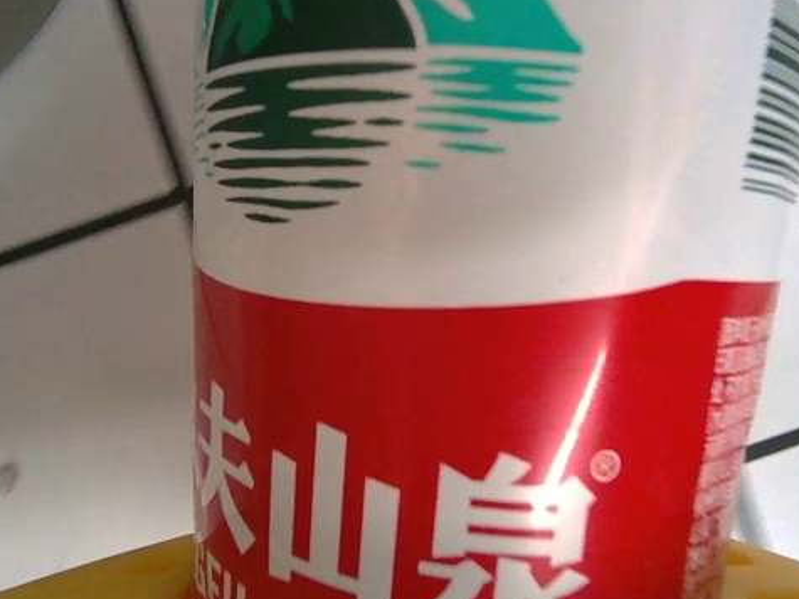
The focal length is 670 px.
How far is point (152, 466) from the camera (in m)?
0.155
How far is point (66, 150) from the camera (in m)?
0.154
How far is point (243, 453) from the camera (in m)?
0.058
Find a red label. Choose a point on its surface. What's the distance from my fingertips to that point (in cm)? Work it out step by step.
Where the fingertips would meet: pixel (423, 560), depth ≈ 9.4 cm
Red label: pixel (463, 508), depth ≈ 5.1 cm
Forward = object depth − fingertip depth = 5.1 − 9.4 = -4.3 cm
Right of the fingertips ≈ 0.2 cm
Down from the fingertips ≈ -2.0 cm
Total distance = √(forward² + right² + down²) = √((-4.3)² + 0.2² + (-2.0)²) = 4.7 cm
